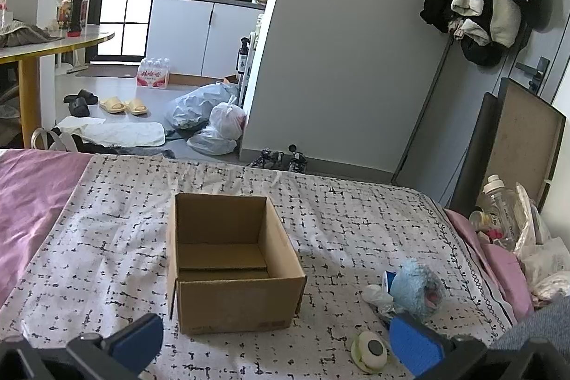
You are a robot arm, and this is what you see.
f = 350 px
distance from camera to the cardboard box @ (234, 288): 39.6 centimeters
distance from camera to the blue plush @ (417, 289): 51.6 centimeters
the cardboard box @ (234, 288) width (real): 16.4 centimeters
